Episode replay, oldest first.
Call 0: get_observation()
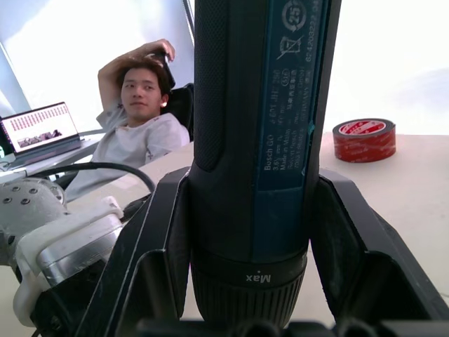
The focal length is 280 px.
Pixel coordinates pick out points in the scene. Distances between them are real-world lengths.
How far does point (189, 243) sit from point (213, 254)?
0.8 centimeters

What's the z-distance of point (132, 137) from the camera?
105.5 centimeters

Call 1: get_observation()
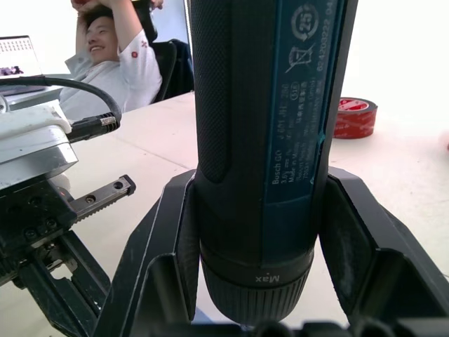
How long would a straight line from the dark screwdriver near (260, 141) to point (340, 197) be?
2.8 centimeters

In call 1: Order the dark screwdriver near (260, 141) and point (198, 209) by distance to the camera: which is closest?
The dark screwdriver near (260, 141)

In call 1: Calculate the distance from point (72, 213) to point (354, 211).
12.9 centimeters

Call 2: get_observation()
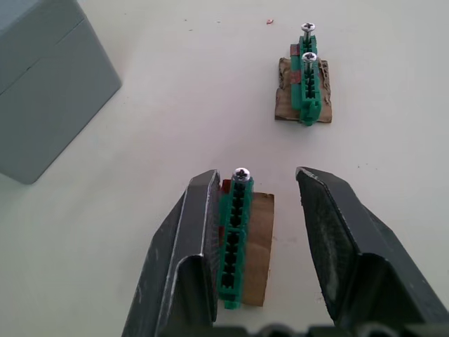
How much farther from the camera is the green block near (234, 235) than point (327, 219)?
3.1 centimeters

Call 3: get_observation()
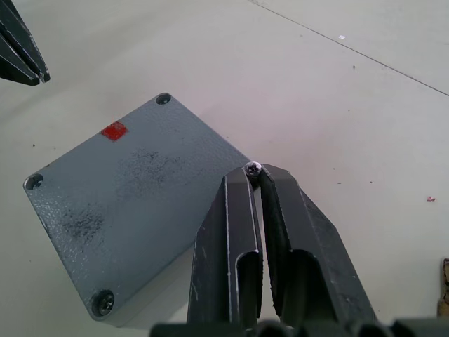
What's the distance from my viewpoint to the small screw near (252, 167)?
9.8 centimeters

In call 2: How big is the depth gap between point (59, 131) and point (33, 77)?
2.3 centimeters

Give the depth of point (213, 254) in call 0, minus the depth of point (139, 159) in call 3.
-4.8 centimeters

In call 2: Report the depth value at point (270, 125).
14.0 centimeters

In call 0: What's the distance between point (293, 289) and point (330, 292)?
1.5 centimeters

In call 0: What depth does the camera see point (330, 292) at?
7.2 centimeters

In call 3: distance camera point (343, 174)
16.8 centimeters

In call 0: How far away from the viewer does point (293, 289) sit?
8.5 centimeters

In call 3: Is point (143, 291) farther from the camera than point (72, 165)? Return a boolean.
False

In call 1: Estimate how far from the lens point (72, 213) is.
13.5 centimeters

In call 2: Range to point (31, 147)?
12.8 centimeters

